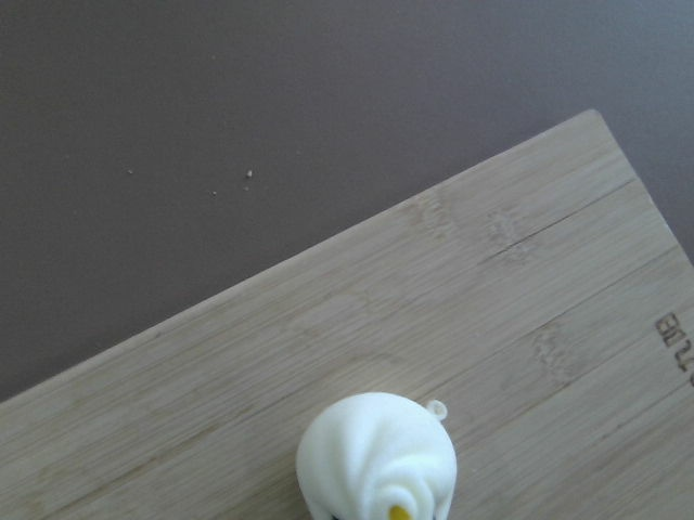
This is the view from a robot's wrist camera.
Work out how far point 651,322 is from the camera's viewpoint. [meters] 0.19 m
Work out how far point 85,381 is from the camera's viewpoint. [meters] 0.16 m
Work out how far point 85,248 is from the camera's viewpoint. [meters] 0.19 m
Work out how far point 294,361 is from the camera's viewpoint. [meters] 0.17 m
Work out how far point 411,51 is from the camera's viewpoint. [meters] 0.22 m
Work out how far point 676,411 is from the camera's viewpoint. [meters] 0.19 m
